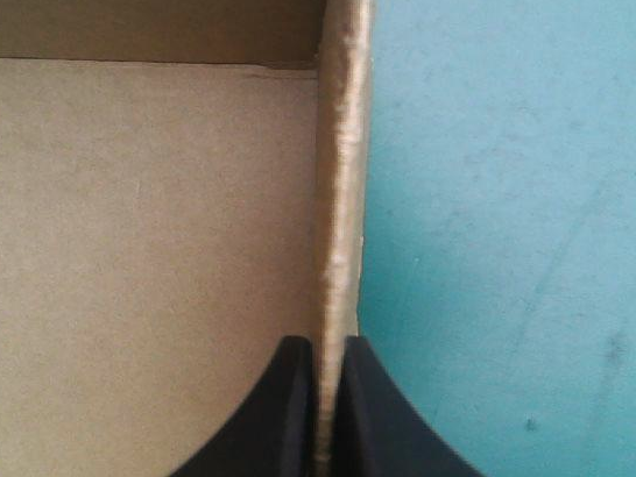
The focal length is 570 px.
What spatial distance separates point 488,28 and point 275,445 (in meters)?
0.153

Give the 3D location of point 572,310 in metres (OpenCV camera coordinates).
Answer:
(0.084, 0.024, 0.191)

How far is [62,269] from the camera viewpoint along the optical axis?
0.625 feet

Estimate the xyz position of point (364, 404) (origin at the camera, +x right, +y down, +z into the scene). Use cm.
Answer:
(0.7, 2.6, 9.1)

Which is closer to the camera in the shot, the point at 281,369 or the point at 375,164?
the point at 281,369

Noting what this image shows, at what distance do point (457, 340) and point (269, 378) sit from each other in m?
0.111

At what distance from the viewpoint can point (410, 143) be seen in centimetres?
18.9

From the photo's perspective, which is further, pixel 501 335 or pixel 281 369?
pixel 501 335

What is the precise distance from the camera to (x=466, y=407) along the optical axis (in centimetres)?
19.8

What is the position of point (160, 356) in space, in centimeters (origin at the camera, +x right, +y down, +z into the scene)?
(-5.3, 3.9, 19.4)

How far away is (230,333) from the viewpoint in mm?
191

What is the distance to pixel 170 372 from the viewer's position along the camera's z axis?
0.637 ft

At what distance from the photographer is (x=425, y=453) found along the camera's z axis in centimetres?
7.8

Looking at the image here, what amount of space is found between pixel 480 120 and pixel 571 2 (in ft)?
0.147

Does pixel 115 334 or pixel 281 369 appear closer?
pixel 281 369

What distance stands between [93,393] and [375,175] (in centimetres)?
12.0

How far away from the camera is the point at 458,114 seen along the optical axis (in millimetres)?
187

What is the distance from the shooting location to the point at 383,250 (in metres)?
0.194

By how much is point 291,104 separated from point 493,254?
8.2 centimetres

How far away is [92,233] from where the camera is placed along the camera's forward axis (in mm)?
188

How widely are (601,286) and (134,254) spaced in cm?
15.3
